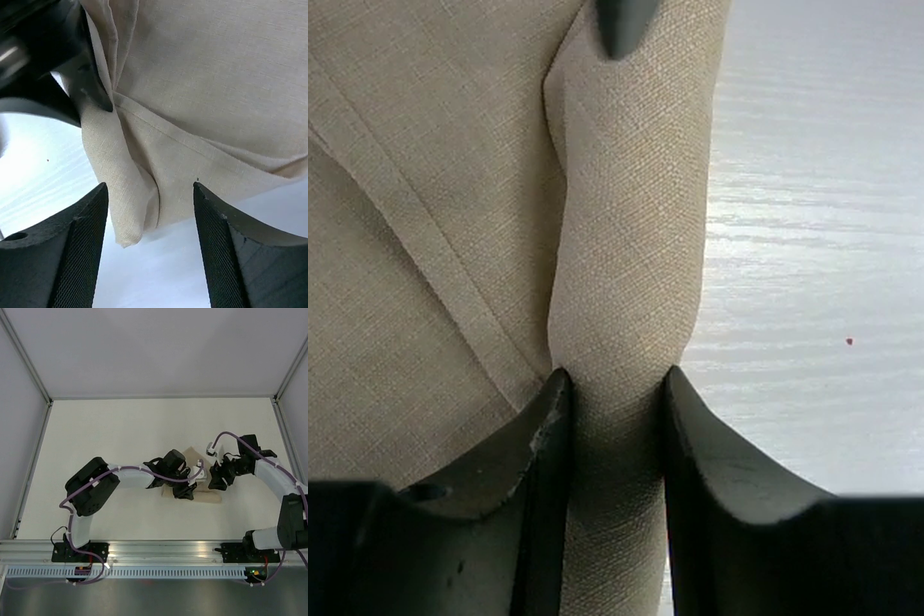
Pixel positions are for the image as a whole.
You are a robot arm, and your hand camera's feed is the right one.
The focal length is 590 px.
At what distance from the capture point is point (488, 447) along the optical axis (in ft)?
0.319

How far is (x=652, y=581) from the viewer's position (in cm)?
14.5

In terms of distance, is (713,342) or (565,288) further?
(713,342)

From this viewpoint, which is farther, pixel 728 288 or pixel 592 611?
pixel 728 288

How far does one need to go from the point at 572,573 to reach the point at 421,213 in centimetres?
9.8

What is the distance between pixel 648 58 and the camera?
0.140 meters

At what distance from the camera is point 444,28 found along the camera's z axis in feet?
0.516

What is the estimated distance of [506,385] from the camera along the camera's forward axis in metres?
0.154

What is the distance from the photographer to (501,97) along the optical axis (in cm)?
15.9

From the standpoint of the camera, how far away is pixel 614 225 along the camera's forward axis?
138 millimetres

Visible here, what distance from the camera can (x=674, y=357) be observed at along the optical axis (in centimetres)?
14.2

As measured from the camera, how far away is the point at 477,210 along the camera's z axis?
0.513 feet

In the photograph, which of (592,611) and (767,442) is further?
(767,442)

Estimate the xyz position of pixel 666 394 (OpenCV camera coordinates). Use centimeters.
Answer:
(1.2, 2.0, 13.3)

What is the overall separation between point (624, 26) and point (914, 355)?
14.3 cm

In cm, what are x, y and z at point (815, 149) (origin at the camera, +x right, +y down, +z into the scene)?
(6.0, -4.8, 17.5)

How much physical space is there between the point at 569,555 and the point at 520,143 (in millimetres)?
106

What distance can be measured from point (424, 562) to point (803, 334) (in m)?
0.145

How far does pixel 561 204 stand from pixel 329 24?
0.075 m

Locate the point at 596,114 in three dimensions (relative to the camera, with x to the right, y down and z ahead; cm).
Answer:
(-0.5, -4.7, 14.2)
